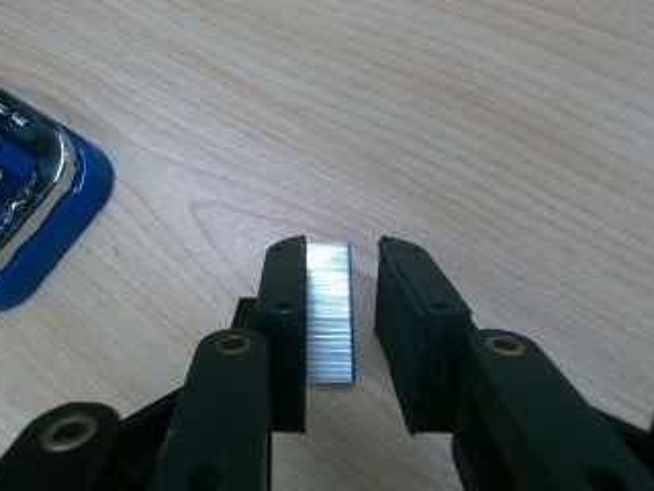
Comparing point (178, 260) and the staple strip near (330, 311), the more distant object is point (178, 260).
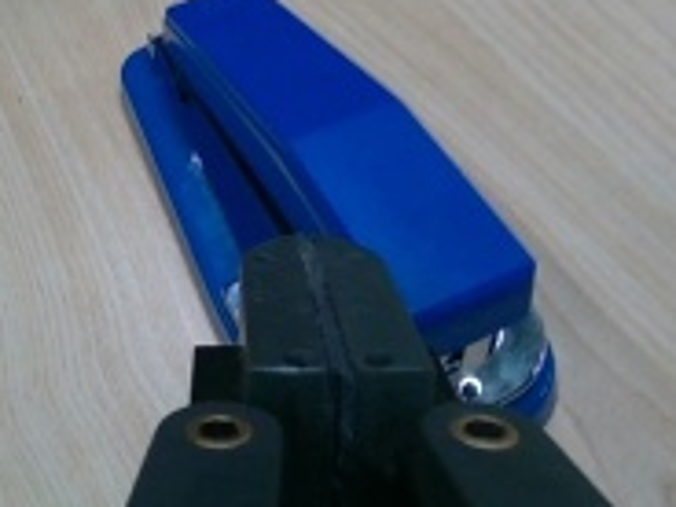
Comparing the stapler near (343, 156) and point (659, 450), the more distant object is point (659, 450).
